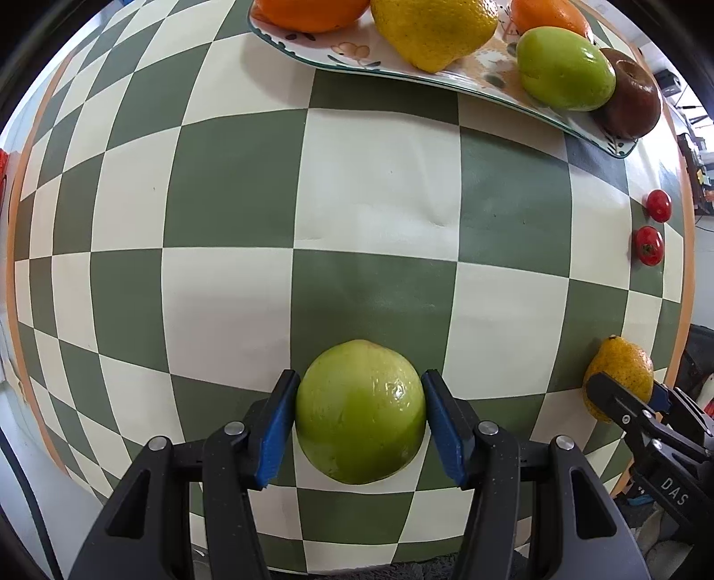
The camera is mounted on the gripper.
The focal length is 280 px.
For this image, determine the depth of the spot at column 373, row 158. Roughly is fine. 12 centimetres.
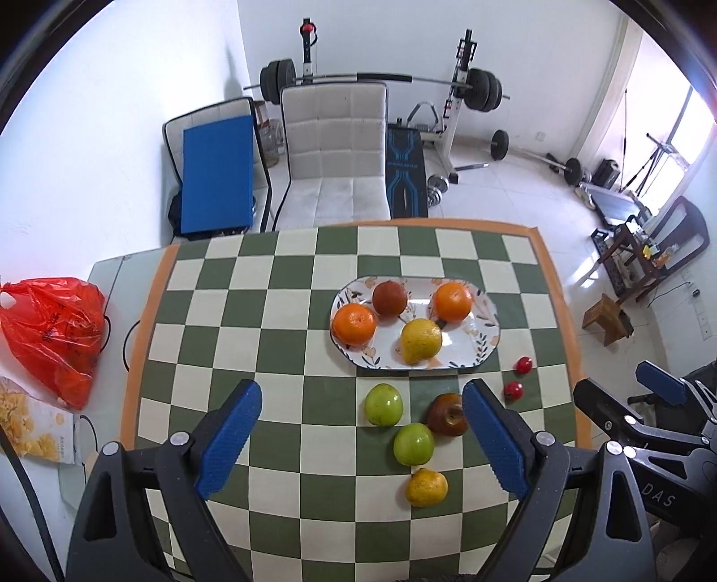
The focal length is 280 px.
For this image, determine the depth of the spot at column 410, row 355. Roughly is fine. 38 centimetres.
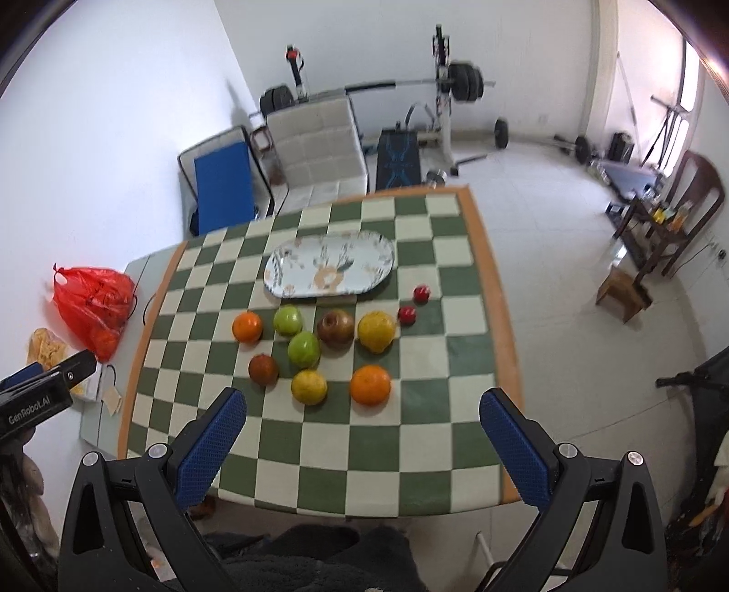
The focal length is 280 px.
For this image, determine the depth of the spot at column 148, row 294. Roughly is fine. 69 centimetres.
